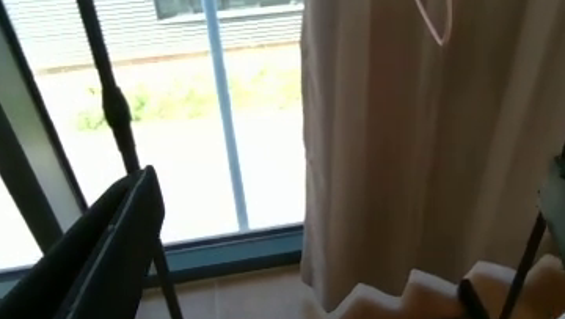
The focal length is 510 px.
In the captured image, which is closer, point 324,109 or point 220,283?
point 324,109

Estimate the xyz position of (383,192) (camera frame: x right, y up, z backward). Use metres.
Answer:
(0.250, -0.082, -1.238)

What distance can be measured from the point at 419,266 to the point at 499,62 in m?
0.708

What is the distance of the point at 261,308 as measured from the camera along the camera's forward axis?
1.517 meters

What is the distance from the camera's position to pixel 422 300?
150.5 cm

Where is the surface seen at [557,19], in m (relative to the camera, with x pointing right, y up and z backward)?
(0.538, 0.273, -0.984)

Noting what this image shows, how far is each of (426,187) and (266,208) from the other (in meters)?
0.527

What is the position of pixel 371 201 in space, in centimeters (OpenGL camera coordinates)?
(22.5, -10.8, -127.1)

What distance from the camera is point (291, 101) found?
4.466 ft

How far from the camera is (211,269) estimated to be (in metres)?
1.586

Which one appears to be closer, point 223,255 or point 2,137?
point 2,137

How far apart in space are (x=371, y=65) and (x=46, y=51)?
718mm

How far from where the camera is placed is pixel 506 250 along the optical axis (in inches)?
58.28

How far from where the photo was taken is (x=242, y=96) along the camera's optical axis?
132.8cm

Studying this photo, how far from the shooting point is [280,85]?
132.6 cm

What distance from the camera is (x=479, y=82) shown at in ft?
3.564

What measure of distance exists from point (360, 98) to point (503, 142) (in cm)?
38.2

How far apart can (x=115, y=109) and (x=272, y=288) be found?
97.9cm

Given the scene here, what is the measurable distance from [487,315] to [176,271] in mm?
935

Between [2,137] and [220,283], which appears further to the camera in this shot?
[220,283]

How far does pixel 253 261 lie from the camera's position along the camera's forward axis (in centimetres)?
159.6
